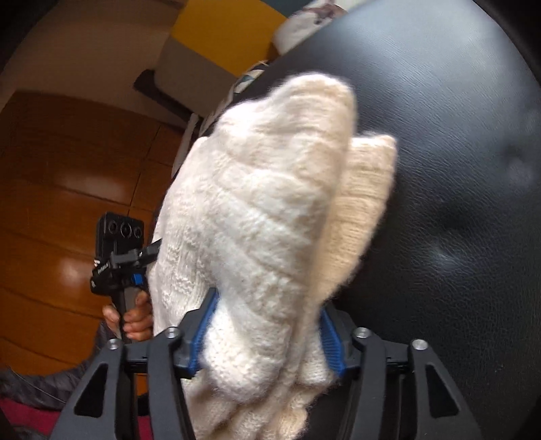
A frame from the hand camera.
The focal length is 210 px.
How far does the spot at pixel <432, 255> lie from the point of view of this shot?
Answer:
8.8cm
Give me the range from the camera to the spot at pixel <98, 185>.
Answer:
100.8cm
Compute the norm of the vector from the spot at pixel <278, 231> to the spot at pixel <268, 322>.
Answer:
3.6cm
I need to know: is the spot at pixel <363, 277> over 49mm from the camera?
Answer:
yes
